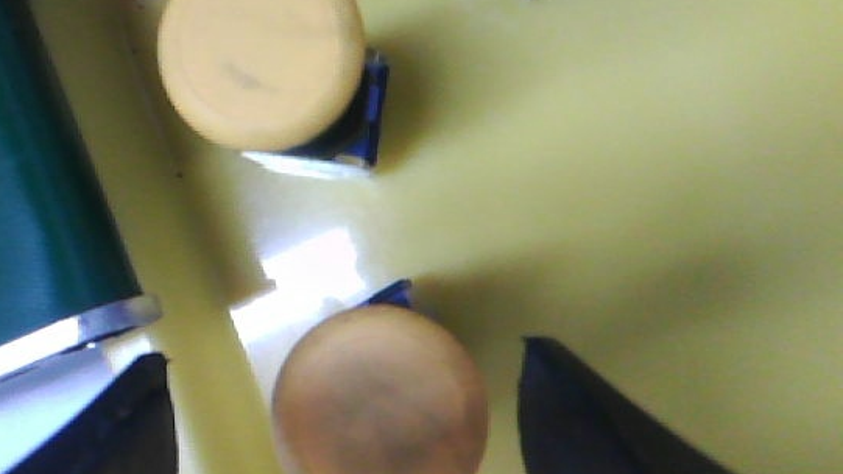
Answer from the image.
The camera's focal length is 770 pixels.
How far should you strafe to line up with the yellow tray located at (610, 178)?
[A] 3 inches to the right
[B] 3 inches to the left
A
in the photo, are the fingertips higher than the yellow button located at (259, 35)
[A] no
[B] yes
A
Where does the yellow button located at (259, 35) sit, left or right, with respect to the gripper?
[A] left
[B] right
A
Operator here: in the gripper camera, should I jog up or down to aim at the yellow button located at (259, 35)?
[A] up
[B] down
A
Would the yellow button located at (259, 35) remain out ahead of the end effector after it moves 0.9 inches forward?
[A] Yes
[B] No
A
